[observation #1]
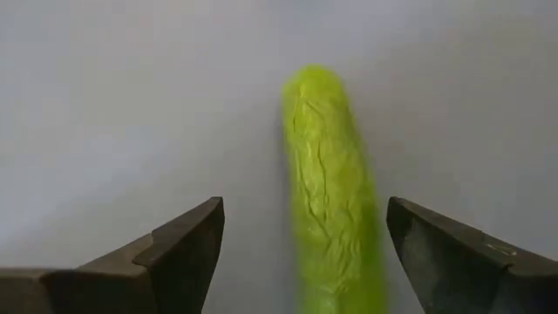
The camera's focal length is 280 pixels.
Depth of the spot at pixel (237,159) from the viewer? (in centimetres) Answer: 16.3 cm.
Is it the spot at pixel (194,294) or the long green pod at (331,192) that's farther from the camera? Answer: The long green pod at (331,192) lies farther out.
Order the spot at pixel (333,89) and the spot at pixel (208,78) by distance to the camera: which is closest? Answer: The spot at pixel (333,89) is nearer.
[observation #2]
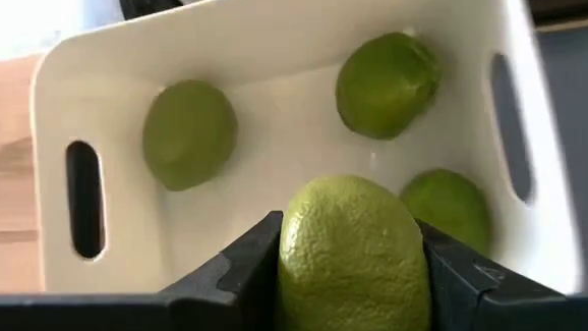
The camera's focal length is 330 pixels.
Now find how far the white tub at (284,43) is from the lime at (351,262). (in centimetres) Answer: Approximately 13.6 cm.
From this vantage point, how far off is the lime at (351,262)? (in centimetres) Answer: About 6.9 cm from the camera.
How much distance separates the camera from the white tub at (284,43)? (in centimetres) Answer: 17.4 cm, roughly.
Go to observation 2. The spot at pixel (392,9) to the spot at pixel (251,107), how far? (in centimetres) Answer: It comes to 9.9 cm.
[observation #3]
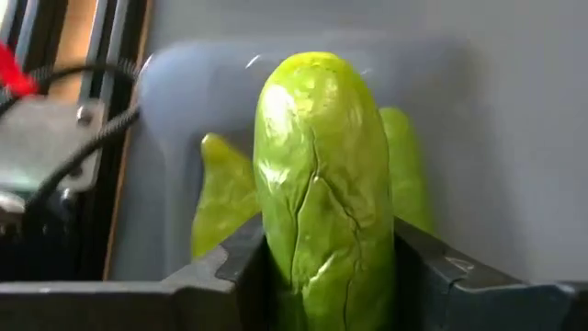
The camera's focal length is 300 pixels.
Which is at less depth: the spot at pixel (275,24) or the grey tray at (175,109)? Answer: The closer one is the grey tray at (175,109).
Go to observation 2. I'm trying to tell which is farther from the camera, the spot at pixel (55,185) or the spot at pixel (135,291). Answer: the spot at pixel (135,291)
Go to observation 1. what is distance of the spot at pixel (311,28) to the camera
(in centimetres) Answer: It's about 19.6 cm away.
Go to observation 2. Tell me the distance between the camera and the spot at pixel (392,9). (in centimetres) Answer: Roughly 15.7 cm.
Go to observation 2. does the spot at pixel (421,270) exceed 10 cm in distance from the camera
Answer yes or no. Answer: No.
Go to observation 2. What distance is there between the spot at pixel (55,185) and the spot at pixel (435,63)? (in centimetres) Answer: About 19.6 cm.
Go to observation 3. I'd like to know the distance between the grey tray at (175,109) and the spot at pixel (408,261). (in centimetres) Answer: About 16.3 cm apart.
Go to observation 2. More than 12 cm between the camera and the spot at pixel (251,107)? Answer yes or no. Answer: Yes.
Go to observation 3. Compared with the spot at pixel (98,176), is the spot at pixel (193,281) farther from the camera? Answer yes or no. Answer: No.
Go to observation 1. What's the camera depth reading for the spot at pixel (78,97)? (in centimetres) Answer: About 18.4 cm.
